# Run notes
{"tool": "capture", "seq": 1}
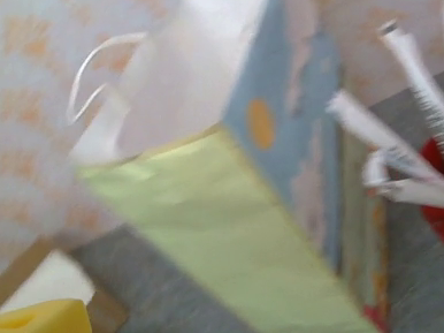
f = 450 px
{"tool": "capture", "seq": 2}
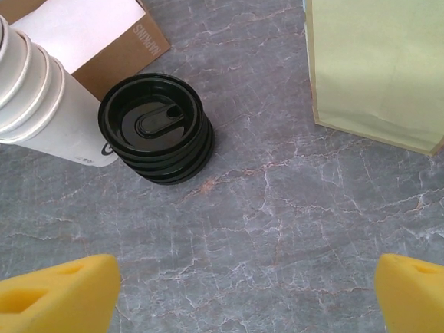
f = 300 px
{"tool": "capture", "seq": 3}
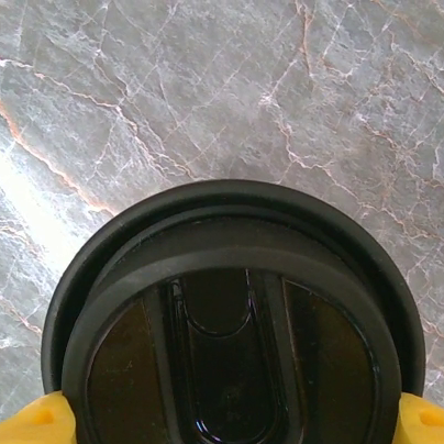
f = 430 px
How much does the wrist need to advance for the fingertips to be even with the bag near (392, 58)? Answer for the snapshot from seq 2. ~0.110 m
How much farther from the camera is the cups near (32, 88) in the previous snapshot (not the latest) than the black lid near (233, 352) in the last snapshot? 0.125 m
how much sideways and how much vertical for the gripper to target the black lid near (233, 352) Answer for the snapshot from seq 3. 0.003 m to the left, then 0.011 m up
